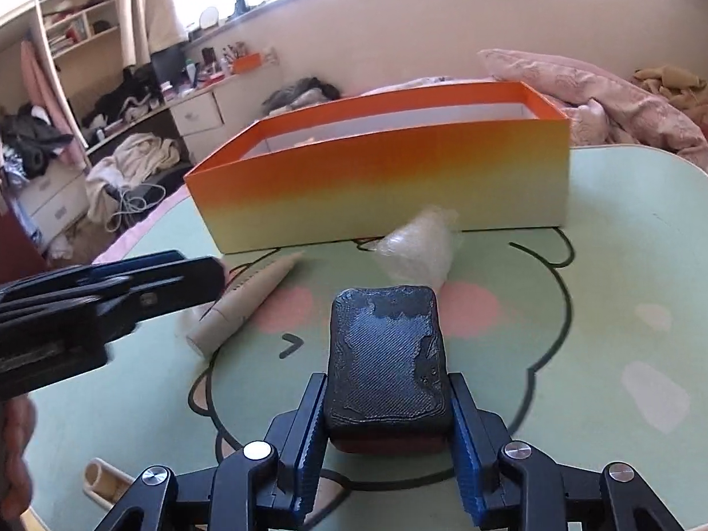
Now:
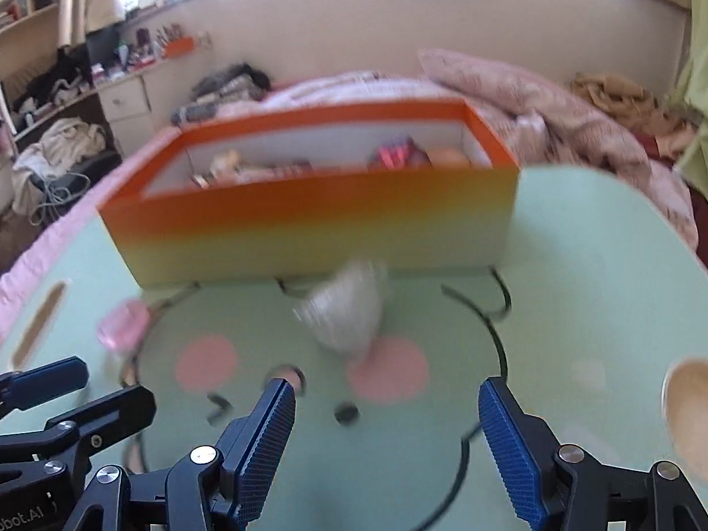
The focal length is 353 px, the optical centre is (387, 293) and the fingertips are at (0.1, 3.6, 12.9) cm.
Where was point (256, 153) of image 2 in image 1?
[330, 137]
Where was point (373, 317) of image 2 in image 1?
[445, 257]
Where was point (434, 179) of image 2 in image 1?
[493, 131]
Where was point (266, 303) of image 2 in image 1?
[342, 258]
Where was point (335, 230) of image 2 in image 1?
[407, 186]
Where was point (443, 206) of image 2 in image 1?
[503, 159]
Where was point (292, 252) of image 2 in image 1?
[367, 214]
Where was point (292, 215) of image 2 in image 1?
[366, 172]
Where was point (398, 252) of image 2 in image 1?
[466, 208]
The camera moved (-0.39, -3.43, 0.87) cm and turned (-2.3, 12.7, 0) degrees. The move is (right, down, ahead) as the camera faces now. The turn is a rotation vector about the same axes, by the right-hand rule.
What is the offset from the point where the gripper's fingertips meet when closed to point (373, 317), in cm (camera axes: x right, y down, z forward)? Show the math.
Same point in image 1: (445, 257)
Lens distortion: small
With the camera's turn undone = (445, 257) rotated by (2.3, -12.7, 0) degrees = (366, 243)
Parallax in y = 243 − 317 = -74 px
Pixels from centre = 243 − 293 = -50 px
Depth = (focal length × move down − pixels from centre × move ahead) ÷ parallax = (353 × (-3.43) − (-50) × 0.87) ÷ (-74) = (-1210.79 − (-43.5)) ÷ (-74) = -1167.29 ÷ (-74) = 15.8 cm
Right of the camera = (x − centre x) × depth ÷ focal length = (373 − 387) × 15.8 ÷ 353 = -0.6 cm
Down from the camera = (y − centre y) × depth ÷ focal length = (317 − 293) × 15.8 ÷ 353 = 1.1 cm
Offset = (right, down, depth) − fingertips = (-0.6, 1.1, 15.8) − (0.1, 3.6, 12.9) = (-0.7, -2.5, 2.9) cm
Between the fingers? no
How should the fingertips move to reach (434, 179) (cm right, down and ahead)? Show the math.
Same point in image 1: (493, 131)
Lens distortion: too large to triangulate
Depth by eye ≈ 15.5 cm
Right of the camera ≈ 2.2 cm
Down from the camera ≈ -5.2 cm
Offset = (right, down, depth) − fingertips = (2.2, -5.2, 15.5) − (0.1, 3.6, 12.9) = (2.1, -8.8, 2.6) cm
Between the fingers? no
